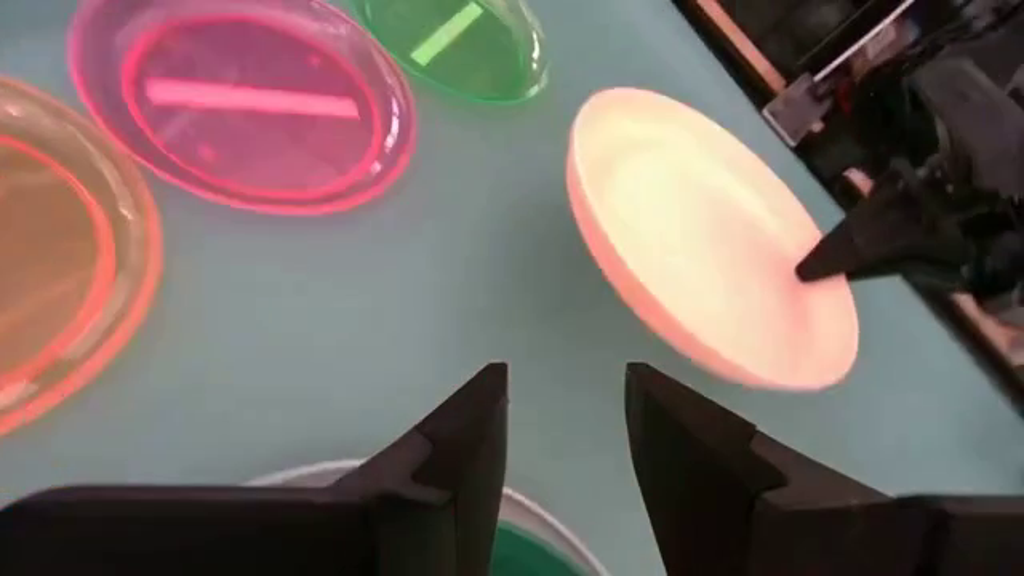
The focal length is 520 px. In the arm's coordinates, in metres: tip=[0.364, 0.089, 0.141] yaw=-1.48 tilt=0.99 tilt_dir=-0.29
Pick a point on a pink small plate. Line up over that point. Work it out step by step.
Pink small plate: pixel (701, 232)
Spot straight below the gripper: (377, 491)
Error right in the image: about 0.138 m
Error up in the image: about 0.134 m
Image right, in the arm's axes = (cos(yaw), sin(yaw)) = (cos(-1.48), sin(-1.48)) = (0.091, -0.996)
Image up, in the arm's axes = (-sin(yaw), cos(yaw)) = (0.996, 0.091)
Move = error right * image right + error up * image up = 0.138 * (0.091, -0.996) + 0.134 * (0.996, 0.091) = (0.146, -0.125) m
Goal = tip + move = (0.364, 0.089) + (0.146, -0.125) = (0.510, -0.036) m
Length of the move = sqrt(0.146^2 + (-0.125)^2) = 0.192 m
Lined up before moving (within 0.02 m)? 0.192 >= 0.02, so no
